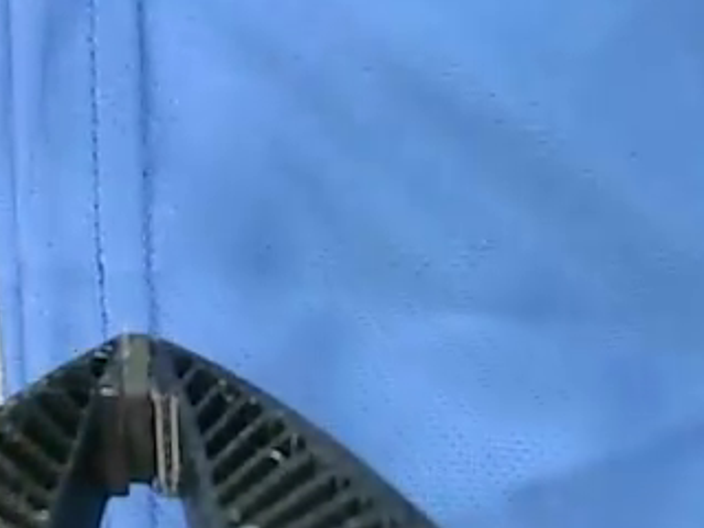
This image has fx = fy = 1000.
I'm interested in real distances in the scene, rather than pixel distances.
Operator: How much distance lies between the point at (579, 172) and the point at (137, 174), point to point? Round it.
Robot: 7 cm
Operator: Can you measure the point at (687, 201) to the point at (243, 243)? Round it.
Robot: 7 cm
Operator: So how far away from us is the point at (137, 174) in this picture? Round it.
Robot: 15 cm
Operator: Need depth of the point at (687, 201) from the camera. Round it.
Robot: 16 cm
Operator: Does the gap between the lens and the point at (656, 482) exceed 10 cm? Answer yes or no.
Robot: Yes
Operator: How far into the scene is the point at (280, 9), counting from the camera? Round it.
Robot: 14 cm
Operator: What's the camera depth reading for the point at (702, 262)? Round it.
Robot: 16 cm
